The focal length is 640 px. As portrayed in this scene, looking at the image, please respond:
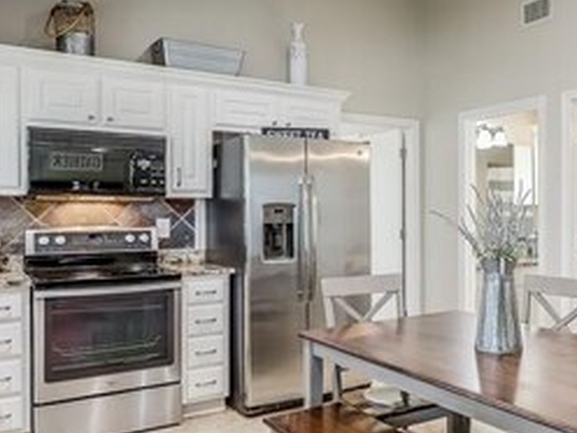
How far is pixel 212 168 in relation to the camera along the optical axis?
459 centimetres

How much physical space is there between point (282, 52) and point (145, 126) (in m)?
1.40

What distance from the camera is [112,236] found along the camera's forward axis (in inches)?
175

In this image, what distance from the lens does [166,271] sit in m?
4.20

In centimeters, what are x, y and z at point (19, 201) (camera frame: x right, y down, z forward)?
(-161, -9, 444)

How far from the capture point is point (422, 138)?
5571mm

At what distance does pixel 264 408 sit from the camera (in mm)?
4223

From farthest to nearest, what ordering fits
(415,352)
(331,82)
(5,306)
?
(331,82) > (5,306) > (415,352)

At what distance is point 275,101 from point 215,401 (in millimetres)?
2108

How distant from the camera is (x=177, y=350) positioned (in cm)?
411

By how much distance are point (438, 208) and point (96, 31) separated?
2894 millimetres

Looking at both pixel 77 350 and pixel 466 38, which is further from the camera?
pixel 466 38

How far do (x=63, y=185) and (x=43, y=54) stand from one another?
0.78m

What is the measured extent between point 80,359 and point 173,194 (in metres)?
1.18

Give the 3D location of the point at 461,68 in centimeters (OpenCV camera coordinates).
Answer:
(144, -122, 510)

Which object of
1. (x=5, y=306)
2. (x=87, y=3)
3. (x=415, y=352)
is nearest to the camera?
(x=415, y=352)

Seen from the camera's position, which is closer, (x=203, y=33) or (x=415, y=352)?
(x=415, y=352)

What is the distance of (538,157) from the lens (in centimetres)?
431

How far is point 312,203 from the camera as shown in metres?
4.34

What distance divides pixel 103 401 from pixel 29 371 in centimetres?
42

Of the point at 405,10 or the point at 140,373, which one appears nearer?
the point at 140,373

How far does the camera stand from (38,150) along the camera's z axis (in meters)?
4.09

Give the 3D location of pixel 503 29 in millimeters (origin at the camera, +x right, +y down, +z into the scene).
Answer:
(1636, -1422, 4626)
